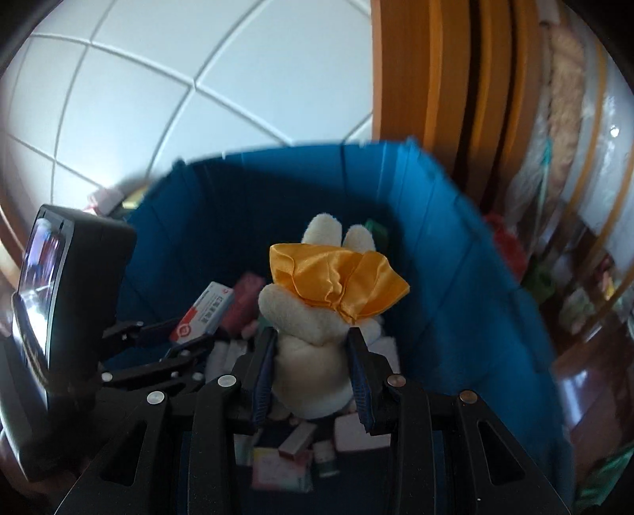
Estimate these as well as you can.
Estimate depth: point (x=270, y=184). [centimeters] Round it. 40 centimeters
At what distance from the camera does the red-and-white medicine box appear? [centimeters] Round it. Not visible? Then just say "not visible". 18 centimeters
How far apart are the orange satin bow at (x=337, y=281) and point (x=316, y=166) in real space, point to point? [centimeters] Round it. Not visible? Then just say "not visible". 32 centimeters
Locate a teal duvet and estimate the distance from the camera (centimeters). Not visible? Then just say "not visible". not visible
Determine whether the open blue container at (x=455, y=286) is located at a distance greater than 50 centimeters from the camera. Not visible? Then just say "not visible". No
